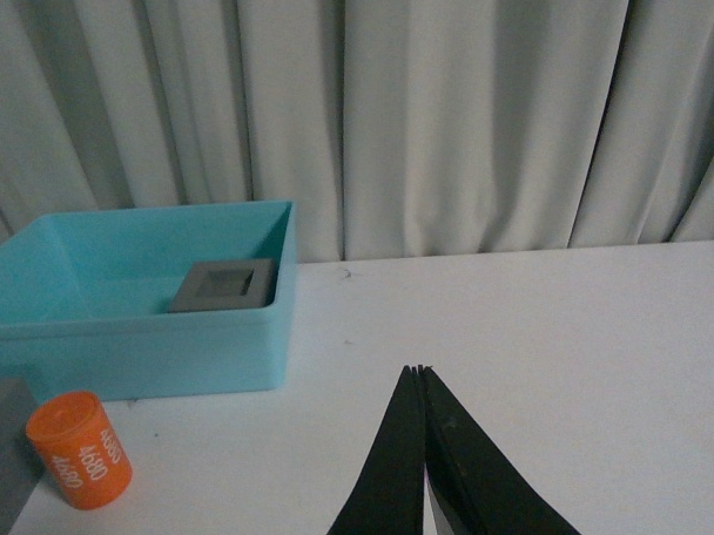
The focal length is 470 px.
How far is pixel x=365, y=153 from where the picture was taken in mm?
566 mm

How far away does pixel x=679, y=229 sit from the point where this was shot in mm?
669 mm

What is the depth value of pixel x=531, y=110 in mm?
550 mm

Depth of pixel x=19, y=245 minus depth of pixel x=94, y=500 in mm?
189 mm

Say the depth of pixel x=310, y=520. (in mm)
341 mm

Quick one: depth of pixel x=273, y=47 in mm?
498 mm

What is the Euclidean distance between pixel x=273, y=47 and pixel x=19, y=245 in mm?
368 mm

